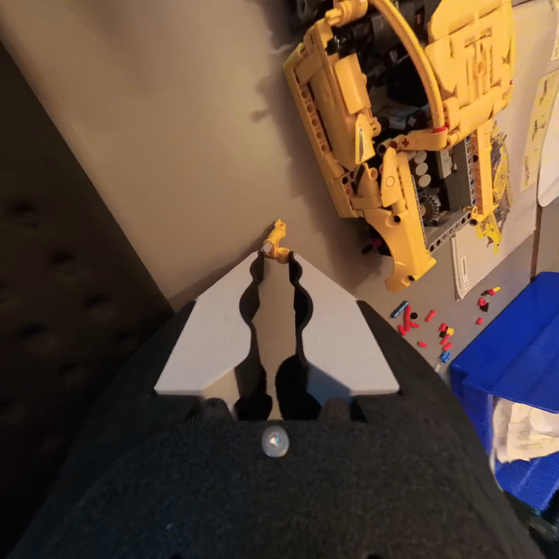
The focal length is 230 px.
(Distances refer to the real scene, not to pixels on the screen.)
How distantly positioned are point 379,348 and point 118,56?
166 millimetres

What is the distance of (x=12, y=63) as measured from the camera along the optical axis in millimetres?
90

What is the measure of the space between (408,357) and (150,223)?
0.135m

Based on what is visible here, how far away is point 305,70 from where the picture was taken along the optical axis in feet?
0.423

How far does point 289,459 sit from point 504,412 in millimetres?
417

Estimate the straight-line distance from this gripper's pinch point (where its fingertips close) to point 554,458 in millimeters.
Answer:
520

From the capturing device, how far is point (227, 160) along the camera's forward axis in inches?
5.45

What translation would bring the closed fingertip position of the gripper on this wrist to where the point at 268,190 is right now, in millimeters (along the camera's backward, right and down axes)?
(-2, -7, -43)

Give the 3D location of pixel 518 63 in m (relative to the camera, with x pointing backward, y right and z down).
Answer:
(-0.223, 0.228, -0.205)

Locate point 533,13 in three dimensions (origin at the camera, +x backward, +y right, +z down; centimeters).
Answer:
(-21.2, 22.9, -24.0)

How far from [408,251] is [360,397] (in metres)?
0.129

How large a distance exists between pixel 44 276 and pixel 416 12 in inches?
8.77

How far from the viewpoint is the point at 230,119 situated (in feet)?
0.441

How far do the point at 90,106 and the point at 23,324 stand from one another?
99 mm

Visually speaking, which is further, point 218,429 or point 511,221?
point 511,221

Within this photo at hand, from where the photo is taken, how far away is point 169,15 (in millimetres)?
112

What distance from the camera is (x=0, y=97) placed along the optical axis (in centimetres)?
8.3

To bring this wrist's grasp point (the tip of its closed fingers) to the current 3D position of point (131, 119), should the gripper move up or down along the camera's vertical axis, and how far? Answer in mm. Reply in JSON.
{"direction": "up", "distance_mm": 63}

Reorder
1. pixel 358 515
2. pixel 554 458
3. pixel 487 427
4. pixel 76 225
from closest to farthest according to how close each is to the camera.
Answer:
pixel 358 515, pixel 76 225, pixel 487 427, pixel 554 458

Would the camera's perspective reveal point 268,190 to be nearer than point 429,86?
No

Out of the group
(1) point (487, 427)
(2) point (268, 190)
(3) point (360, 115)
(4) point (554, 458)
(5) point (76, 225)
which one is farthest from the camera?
(4) point (554, 458)

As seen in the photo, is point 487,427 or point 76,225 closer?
point 76,225

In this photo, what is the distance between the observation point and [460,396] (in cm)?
32.7

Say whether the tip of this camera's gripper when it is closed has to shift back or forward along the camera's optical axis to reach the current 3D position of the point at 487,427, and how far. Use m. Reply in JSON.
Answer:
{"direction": "forward", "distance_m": 0.145}

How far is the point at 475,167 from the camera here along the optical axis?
0.577 feet

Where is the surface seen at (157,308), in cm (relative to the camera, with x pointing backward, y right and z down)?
(-12.5, -6.5, 1.6)

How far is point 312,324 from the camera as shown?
0.084 m
